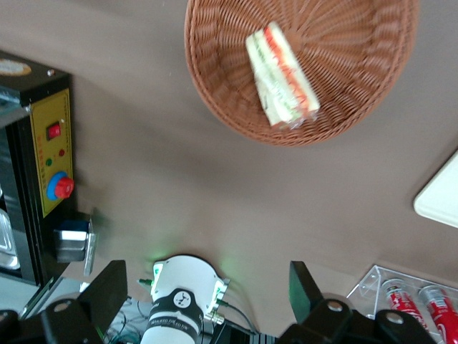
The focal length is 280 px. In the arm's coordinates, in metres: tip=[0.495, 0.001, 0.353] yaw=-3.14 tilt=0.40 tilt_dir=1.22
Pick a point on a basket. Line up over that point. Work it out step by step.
Basket: pixel (352, 46)
Going straight down, the gripper lands at: (251, 101)
Offset right in the picture ≈ 0.142 m
Offset up in the picture ≈ 0.086 m
Picture right, in the arm's axes = (cos(yaw), sin(yaw)) = (cos(-3.14), sin(-3.14)) = (-1.000, -0.002)
Picture up, in the arm's axes = (-sin(yaw), cos(yaw)) = (0.002, -1.000)
Move = offset right × picture right + offset up × picture up = 0.142 × (-1.000, -0.002) + 0.086 × (0.002, -1.000) = (-0.142, -0.086) m
Goal = tip + move = (0.495, 0.001) + (-0.142, -0.086) = (0.353, -0.085) m
Length of the move = √((-0.142)² + (-0.086)²) = 0.166 m
Lined up already (within 0.02 m)? 0.166 ≥ 0.02, so no
